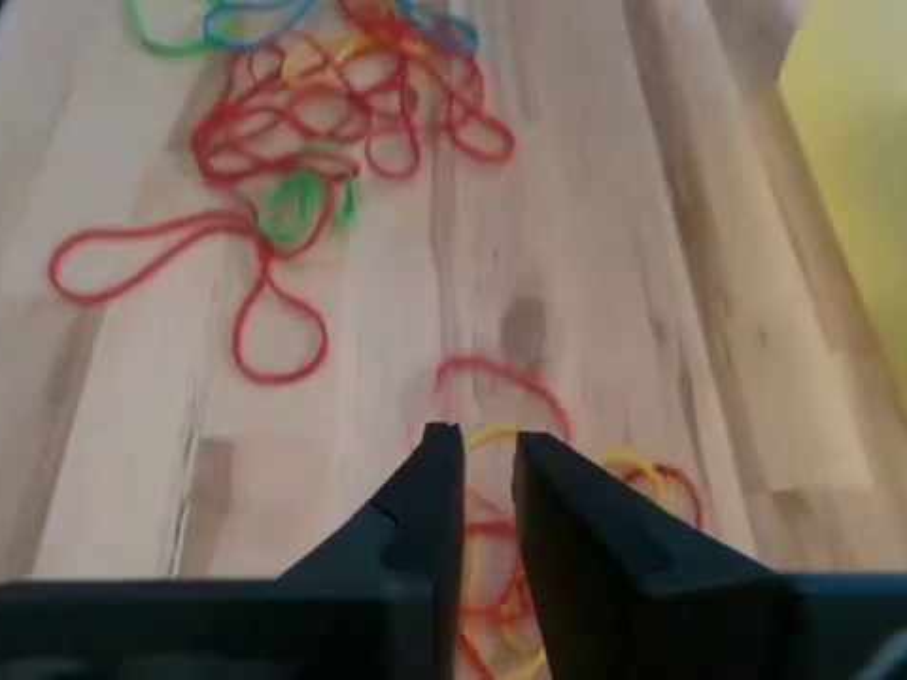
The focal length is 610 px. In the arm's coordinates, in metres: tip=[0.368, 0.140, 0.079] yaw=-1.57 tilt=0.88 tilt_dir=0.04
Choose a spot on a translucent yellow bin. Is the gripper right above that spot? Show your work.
Translucent yellow bin: at (892, 59)
Spot straight below the gripper: (487, 544)
Error right in the picture ≈ 0.139 m
Error up in the picture ≈ 0.144 m
Picture right, in the arm's axes = (cos(yaw), sin(yaw)) = (cos(-1.57), sin(-1.57)) = (0.001, -1.000)
Picture up, in the arm's axes = (-sin(yaw), cos(yaw)) = (1.000, 0.001)
Move = error right * picture right + error up * picture up = 0.139 * (0.001, -1.000) + 0.144 * (1.000, 0.001) = (0.144, -0.139) m
Target = tip + move = (0.368, 0.140) + (0.144, -0.139) = (0.512, 0.001) m
Length of the move = sqrt(0.144^2 + (-0.139)^2) = 0.200 m
Lined up (within 0.02 m)? 0.200 >= 0.02, so no
